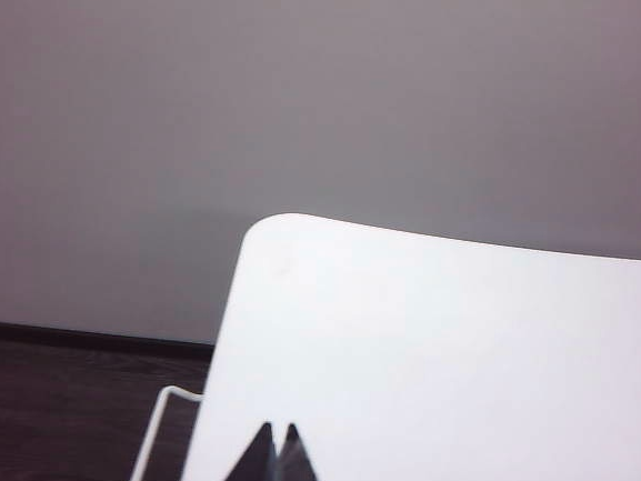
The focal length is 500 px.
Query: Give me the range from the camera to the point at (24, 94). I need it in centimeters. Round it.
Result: 77
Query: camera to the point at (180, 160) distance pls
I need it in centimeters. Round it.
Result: 82
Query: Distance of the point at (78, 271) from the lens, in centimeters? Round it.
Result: 104
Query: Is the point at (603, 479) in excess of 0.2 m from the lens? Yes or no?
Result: Yes
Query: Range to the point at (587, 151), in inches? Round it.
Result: 30
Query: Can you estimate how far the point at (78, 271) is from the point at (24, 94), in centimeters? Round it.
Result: 39
